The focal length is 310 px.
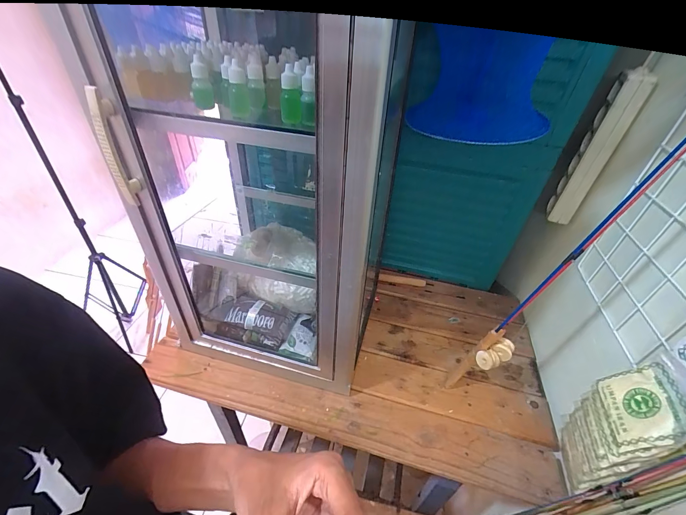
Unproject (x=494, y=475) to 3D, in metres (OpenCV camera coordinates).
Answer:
(0.246, 0.354, 0.503)

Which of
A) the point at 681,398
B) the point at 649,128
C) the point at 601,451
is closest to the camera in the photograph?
the point at 681,398

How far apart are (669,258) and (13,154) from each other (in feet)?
8.138

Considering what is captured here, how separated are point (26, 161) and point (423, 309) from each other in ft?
7.008

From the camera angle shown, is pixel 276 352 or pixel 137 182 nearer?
pixel 137 182

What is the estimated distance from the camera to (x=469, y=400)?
594 millimetres

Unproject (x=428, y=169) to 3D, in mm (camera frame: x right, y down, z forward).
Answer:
(179, -184, 649)

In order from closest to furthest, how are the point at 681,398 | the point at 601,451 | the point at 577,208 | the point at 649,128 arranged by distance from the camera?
the point at 681,398, the point at 601,451, the point at 649,128, the point at 577,208

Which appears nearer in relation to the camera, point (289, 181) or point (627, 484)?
point (627, 484)

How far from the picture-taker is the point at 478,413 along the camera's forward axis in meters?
0.577

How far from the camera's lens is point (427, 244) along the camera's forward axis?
2.632ft

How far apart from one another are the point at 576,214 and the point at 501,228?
0.461 feet

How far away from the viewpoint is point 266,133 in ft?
1.154

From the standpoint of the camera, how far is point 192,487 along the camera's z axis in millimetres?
269

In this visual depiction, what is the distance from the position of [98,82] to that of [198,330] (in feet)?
1.366

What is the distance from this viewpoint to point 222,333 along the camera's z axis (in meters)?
0.603

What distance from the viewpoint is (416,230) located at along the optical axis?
786mm

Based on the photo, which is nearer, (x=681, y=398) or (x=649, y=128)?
(x=681, y=398)

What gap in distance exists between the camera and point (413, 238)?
0.802 meters

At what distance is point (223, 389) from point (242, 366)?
0.176ft

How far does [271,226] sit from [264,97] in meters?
0.290

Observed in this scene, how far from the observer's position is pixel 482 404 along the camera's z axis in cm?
59.1

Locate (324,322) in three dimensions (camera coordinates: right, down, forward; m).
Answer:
(-0.029, 0.102, 0.489)
